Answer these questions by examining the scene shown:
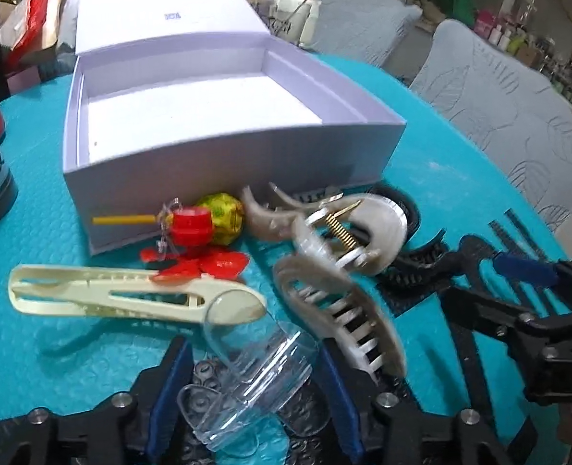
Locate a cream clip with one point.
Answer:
[128,292]

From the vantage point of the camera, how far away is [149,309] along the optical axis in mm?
109

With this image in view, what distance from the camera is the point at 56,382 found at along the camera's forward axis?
0.09 metres

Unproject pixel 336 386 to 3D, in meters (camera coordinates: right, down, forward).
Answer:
(0.017, 0.048, 0.084)

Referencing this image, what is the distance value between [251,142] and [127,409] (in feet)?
0.42

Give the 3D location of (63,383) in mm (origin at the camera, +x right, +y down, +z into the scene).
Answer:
(-99, 66, 91)

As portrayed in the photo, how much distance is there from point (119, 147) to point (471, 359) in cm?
28.9

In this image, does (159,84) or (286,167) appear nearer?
(286,167)

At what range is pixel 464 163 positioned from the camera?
1.040 ft

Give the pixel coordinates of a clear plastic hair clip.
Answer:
(253,378)

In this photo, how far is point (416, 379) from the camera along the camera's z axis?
0.436 ft

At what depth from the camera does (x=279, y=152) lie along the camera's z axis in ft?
0.52

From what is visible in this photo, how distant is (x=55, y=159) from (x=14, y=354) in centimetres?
15.9

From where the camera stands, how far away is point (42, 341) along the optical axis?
99mm

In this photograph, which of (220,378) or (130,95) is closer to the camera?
(220,378)

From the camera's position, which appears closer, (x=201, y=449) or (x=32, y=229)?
(x=201, y=449)

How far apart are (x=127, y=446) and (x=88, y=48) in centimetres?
33.0

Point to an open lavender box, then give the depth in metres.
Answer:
(214, 104), 0.259 metres

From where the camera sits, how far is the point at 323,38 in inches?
29.63

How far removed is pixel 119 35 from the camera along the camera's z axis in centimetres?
22.3
